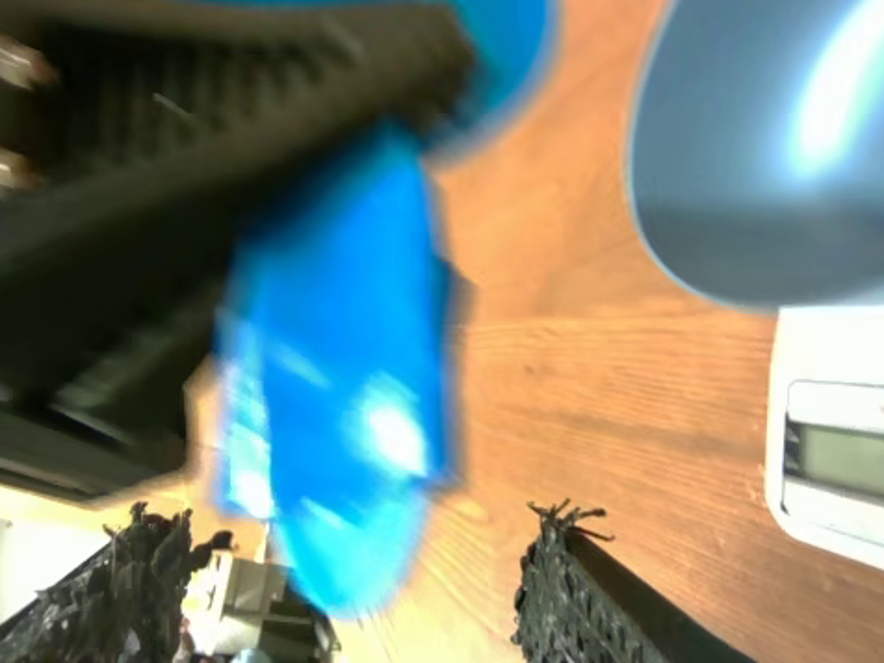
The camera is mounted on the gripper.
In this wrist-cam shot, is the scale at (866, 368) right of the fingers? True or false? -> true
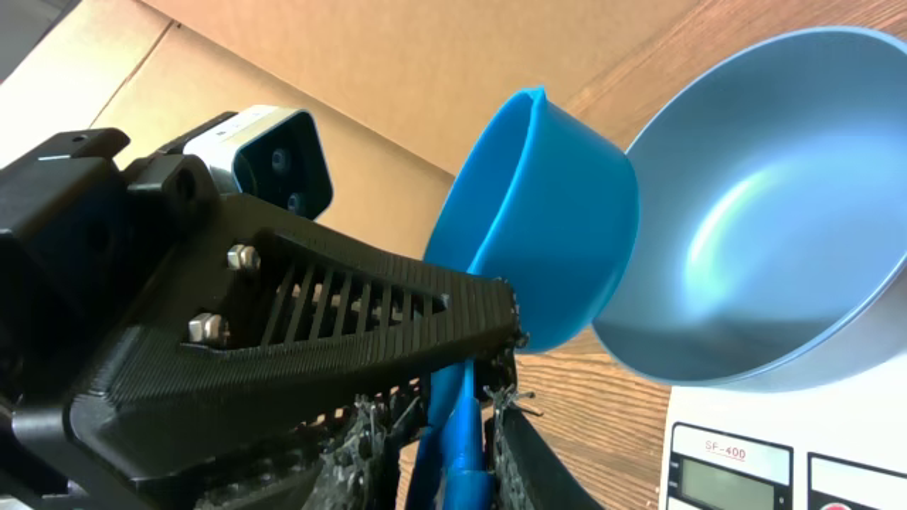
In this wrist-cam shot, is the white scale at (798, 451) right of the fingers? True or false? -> true
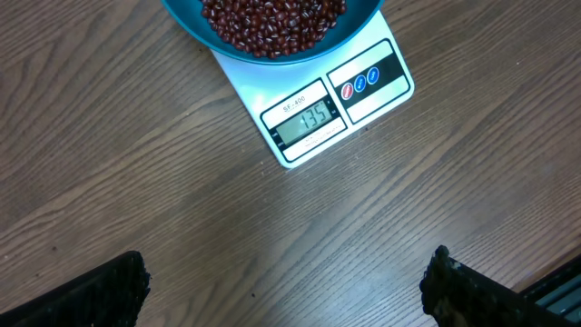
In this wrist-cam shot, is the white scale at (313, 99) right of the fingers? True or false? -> true
